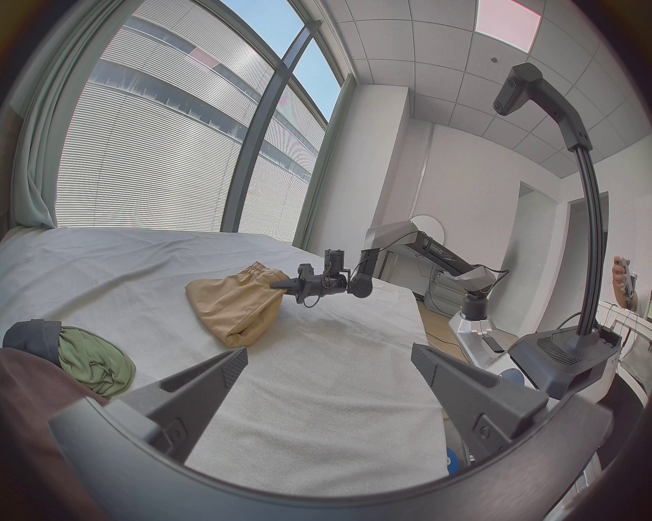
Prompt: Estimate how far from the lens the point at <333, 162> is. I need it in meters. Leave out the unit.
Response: 2.123

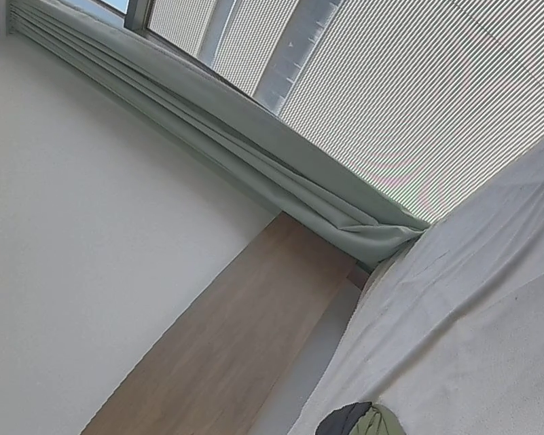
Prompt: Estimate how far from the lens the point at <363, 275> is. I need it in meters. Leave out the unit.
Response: 1.484

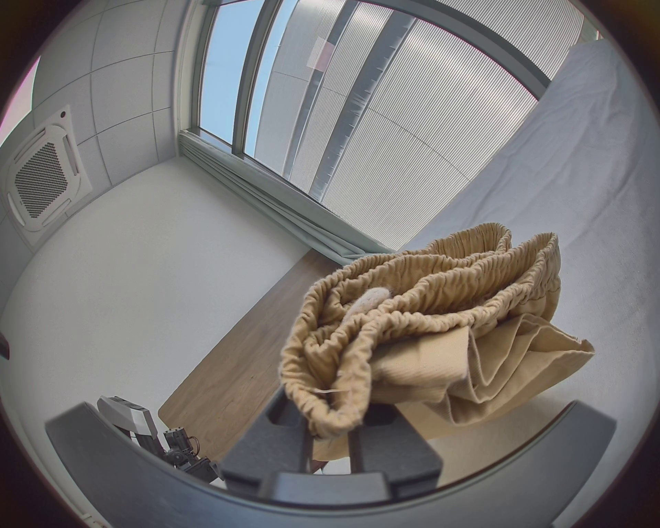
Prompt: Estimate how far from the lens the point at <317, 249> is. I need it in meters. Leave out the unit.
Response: 1.282

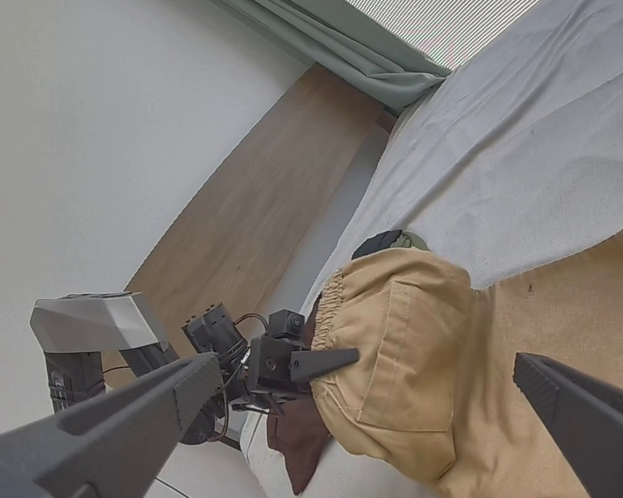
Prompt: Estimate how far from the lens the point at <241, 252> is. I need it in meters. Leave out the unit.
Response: 1.058

